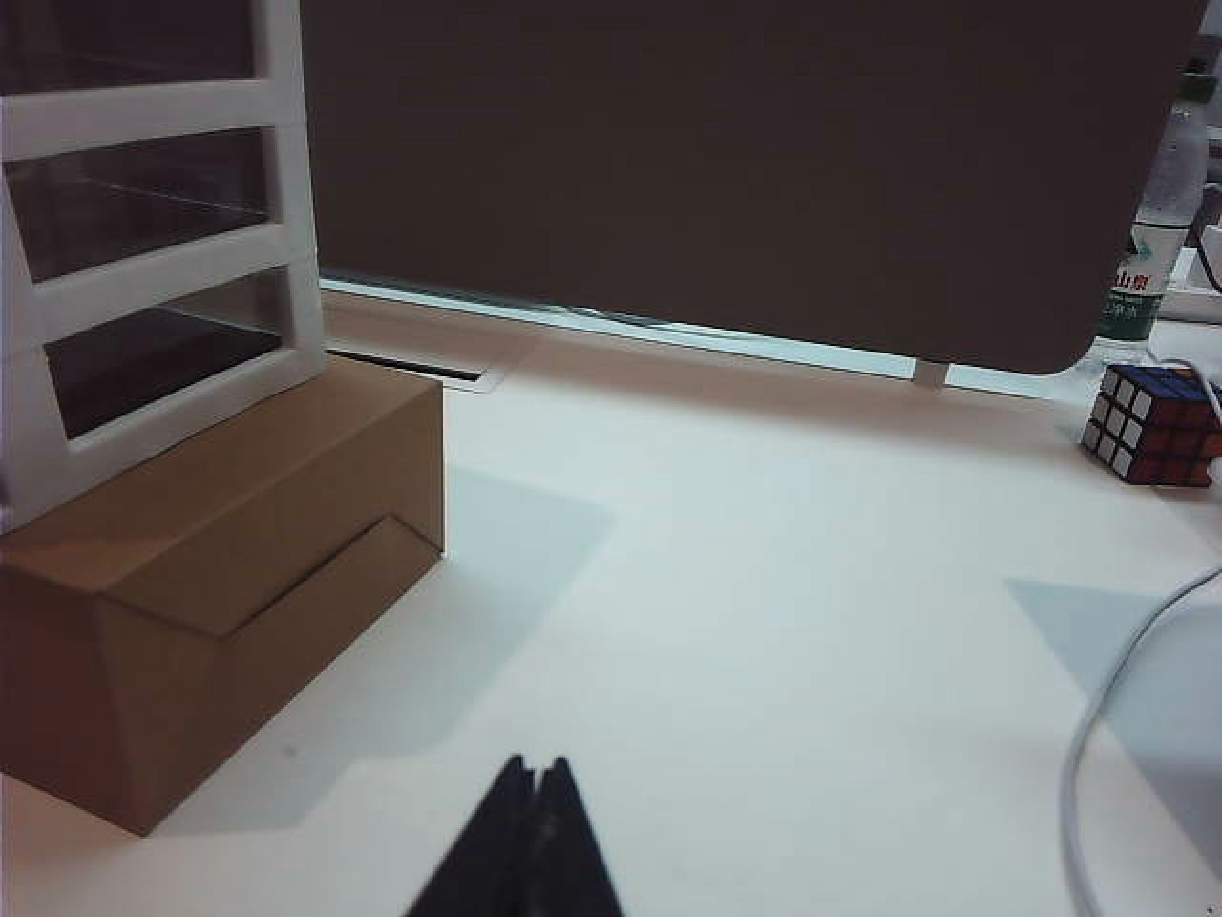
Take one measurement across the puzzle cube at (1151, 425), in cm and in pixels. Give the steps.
Real size: about 7.8 cm
Edge pixels: (1149, 483), (1155, 365)
Apparent size = sqrt((1155 - 1149)^2 + (483 - 365)^2) = 118 px
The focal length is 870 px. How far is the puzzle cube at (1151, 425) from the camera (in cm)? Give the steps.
Depth = focal length * real size / apparent size = 870 * 7.8 / 118 = 57.5 cm
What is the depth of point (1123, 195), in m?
0.568
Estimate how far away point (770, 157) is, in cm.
60.8
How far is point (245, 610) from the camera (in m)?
0.289
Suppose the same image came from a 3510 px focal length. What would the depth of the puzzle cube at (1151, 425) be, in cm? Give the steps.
Depth = focal length * real size / apparent size = 3510 * 7.8 / 118 = 232.0 cm
